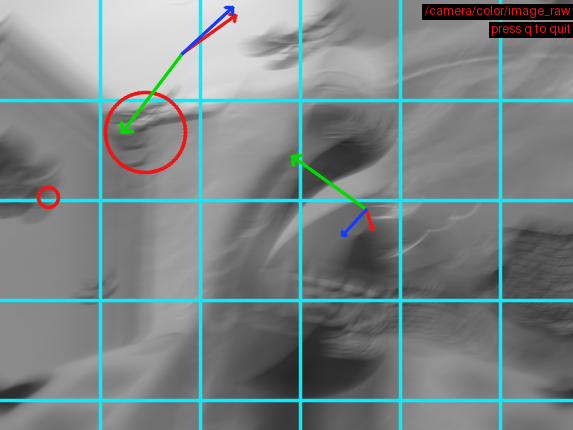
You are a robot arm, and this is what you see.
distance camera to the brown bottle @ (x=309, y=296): 9.0 cm
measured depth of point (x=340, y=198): 10.3 cm
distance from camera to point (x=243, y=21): 37.1 cm
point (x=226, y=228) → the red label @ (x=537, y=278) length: 11.6 cm
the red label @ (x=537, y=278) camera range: 11.3 cm
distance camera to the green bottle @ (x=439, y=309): 14.8 cm
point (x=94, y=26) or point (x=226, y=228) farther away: Point (x=94, y=26)
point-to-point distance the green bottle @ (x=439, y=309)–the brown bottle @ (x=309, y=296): 8.5 cm
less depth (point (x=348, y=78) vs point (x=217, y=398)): Point (x=217, y=398)
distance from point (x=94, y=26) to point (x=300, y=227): 39.0 cm
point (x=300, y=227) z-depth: 9.8 cm
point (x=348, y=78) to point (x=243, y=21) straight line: 29.9 cm
